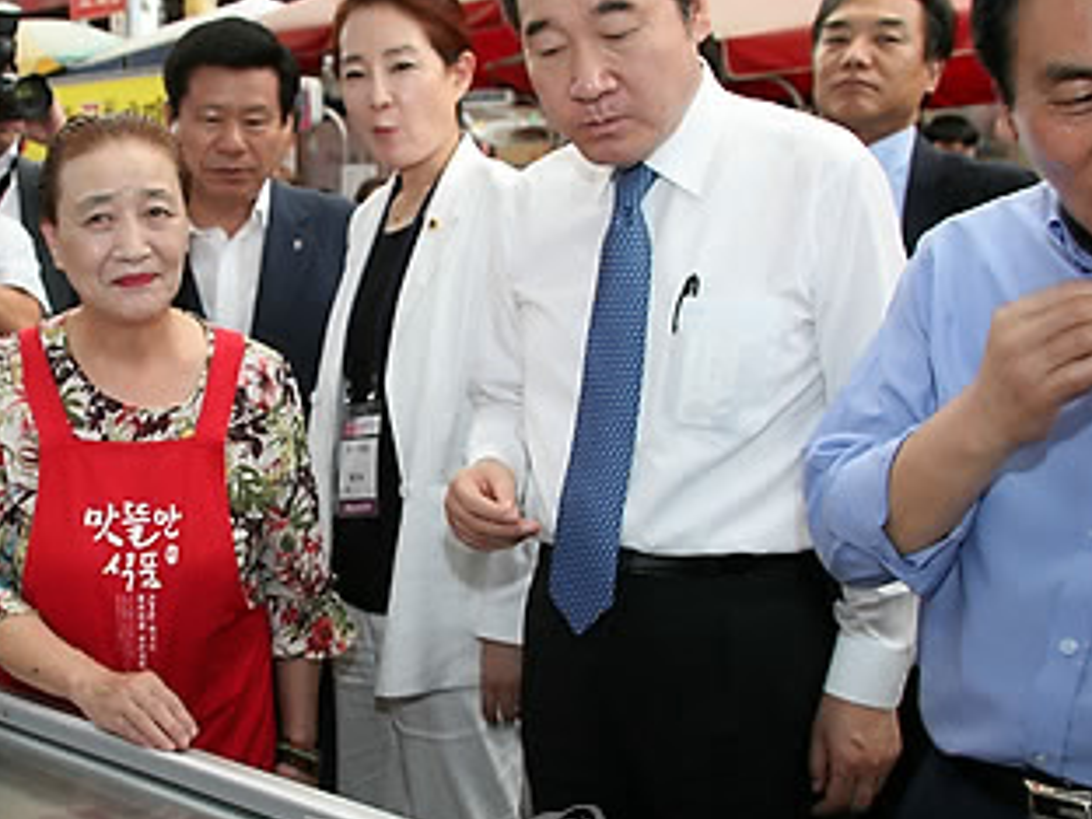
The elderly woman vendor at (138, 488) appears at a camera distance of 2.3 m.
